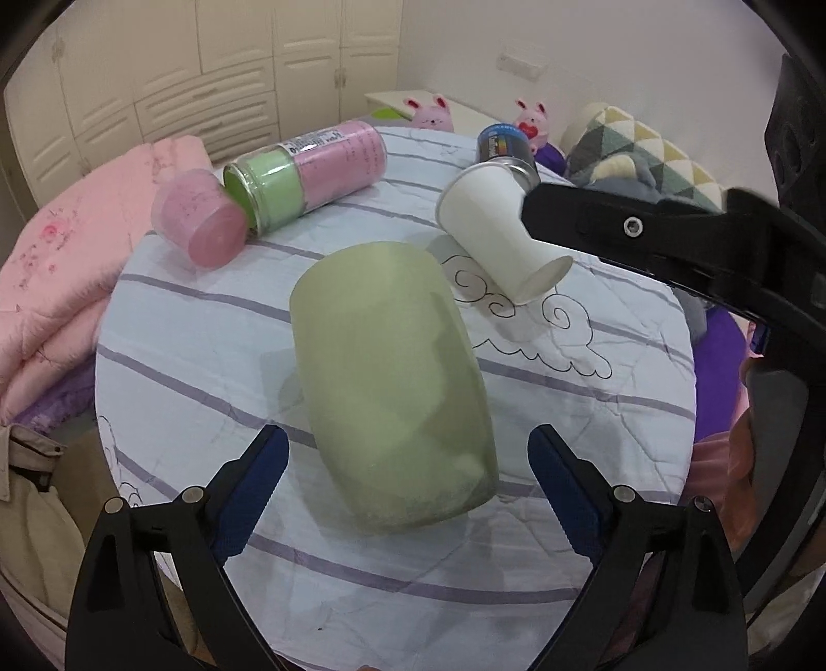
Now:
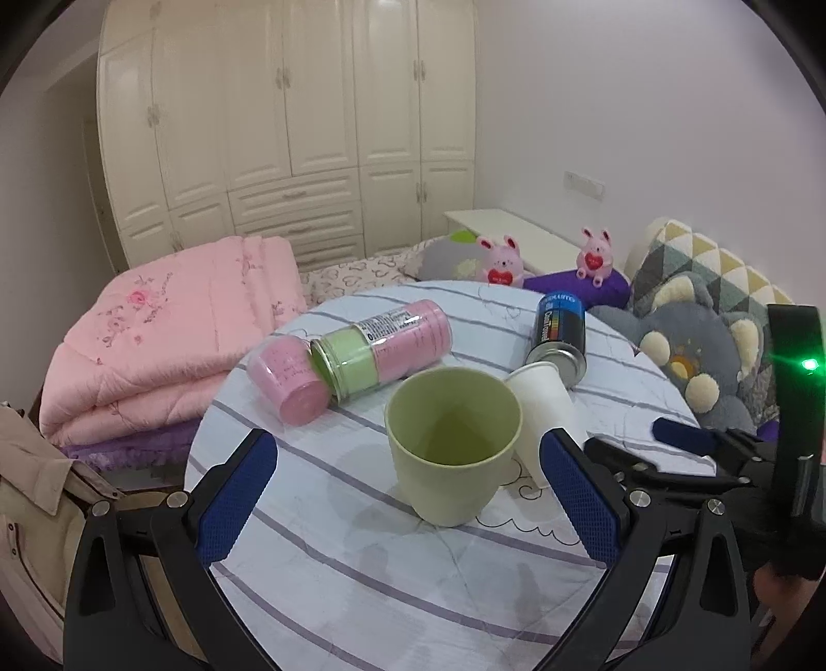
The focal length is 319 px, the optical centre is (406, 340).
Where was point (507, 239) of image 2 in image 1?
[437, 98]
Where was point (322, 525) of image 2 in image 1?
[250, 377]
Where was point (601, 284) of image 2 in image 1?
[536, 152]
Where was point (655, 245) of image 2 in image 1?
[594, 125]
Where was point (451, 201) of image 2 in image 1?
[372, 84]
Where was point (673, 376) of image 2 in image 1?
hidden
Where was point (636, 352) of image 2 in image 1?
hidden
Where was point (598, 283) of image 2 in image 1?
[532, 151]
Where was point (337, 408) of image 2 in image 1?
[258, 241]
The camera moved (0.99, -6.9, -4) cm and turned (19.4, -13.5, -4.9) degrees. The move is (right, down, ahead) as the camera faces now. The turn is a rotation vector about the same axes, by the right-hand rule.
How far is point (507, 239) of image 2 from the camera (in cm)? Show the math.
In image 1: (437, 98)
Lens distortion: too large to triangulate
Depth by eye ≈ 66.5 cm
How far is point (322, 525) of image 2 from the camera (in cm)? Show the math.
In image 1: (250, 377)
Lens distortion: too large to triangulate
Depth by eye ≈ 20.8 cm
